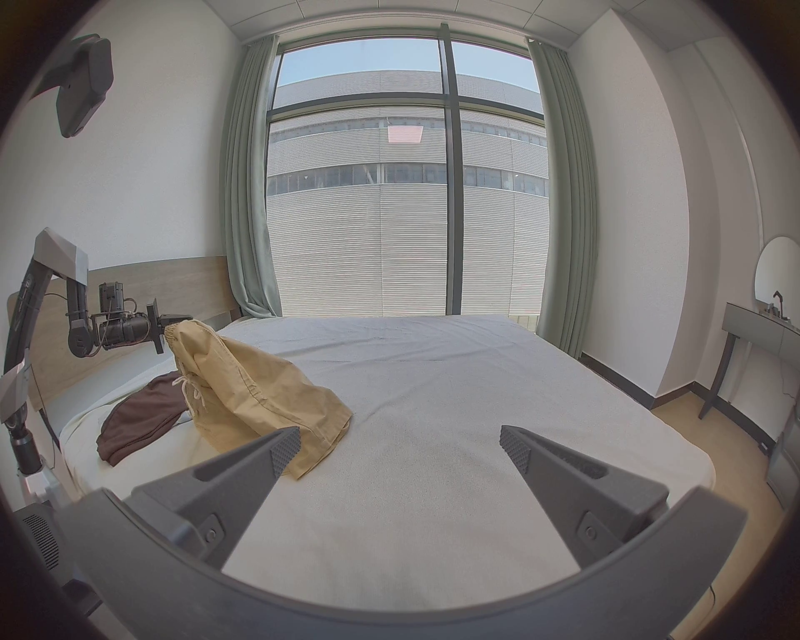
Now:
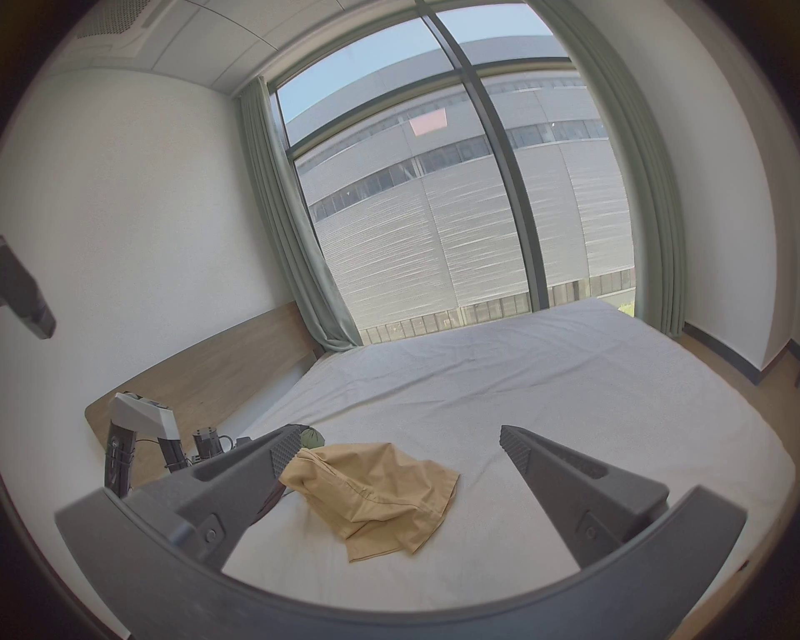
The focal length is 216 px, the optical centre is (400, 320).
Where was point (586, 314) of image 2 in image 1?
[490, 323]
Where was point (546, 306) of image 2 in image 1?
[457, 316]
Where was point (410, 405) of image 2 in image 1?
[316, 362]
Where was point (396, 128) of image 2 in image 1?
[374, 131]
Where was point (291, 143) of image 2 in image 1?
[275, 106]
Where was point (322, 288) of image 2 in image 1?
[256, 250]
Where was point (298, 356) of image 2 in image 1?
[215, 311]
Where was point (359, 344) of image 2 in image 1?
[278, 315]
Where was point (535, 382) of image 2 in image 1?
[433, 358]
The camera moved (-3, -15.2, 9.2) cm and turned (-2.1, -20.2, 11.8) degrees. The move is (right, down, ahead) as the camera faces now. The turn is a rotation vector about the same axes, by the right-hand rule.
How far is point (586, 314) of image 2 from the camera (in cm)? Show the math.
Same point in image 1: (490, 323)
Lens distortion: too large to triangulate
Depth ≈ 91.3 cm
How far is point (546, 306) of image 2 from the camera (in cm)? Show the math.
Same point in image 1: (457, 316)
Lens distortion: too large to triangulate
Depth ≈ 119.8 cm
